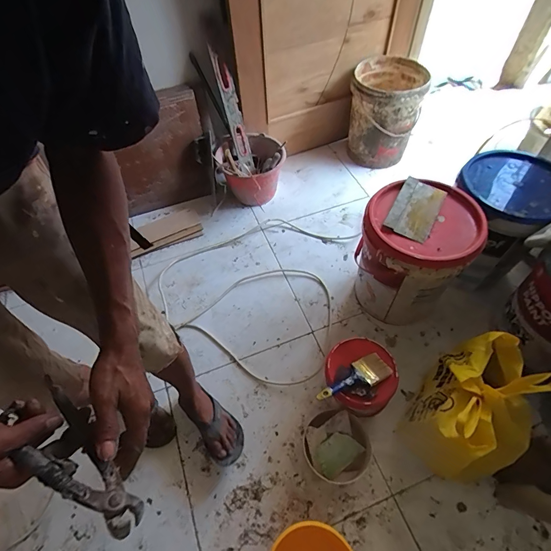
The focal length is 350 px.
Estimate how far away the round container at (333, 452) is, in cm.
92.9
